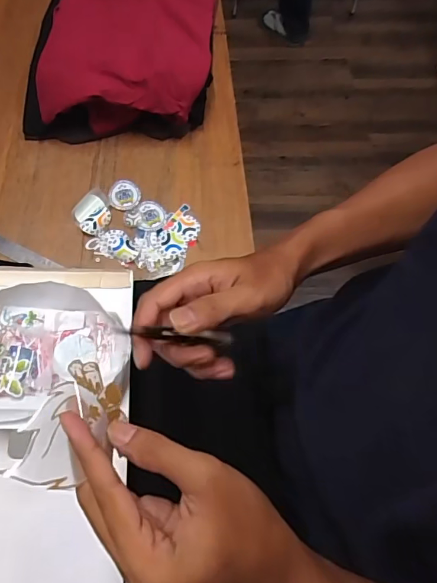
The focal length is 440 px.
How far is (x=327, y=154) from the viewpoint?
6.117 ft

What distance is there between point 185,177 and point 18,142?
13.78 inches

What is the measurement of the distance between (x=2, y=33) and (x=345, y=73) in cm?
165.1

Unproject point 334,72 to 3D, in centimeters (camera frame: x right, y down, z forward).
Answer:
(53.8, -105.2, 203.8)

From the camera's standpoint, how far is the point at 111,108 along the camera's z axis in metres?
0.759

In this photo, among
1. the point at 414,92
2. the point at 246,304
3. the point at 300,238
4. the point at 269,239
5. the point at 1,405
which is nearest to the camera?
the point at 246,304

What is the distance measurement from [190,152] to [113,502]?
0.714 meters

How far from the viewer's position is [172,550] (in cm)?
26.6

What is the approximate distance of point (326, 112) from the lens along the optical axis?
196.1cm

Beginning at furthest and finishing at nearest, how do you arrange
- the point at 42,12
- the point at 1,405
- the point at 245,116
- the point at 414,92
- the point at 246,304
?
1. the point at 414,92
2. the point at 245,116
3. the point at 42,12
4. the point at 1,405
5. the point at 246,304

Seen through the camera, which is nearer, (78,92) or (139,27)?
(78,92)

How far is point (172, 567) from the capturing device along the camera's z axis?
0.861 ft

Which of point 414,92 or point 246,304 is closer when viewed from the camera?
point 246,304

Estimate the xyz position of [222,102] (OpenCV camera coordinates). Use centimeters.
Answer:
(0.5, -40.6, 88.9)

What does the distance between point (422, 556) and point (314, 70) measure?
6.861ft

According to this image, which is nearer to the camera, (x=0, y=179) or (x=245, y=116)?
(x=0, y=179)

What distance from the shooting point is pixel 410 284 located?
0.369 metres

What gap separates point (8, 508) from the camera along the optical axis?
0.493 meters

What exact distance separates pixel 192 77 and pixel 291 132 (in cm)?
115.3

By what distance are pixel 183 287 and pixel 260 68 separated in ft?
6.398

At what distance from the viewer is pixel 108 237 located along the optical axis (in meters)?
0.773

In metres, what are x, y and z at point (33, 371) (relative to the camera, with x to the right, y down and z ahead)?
(-0.220, 0.087, 0.518)

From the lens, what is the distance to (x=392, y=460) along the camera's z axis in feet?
1.255
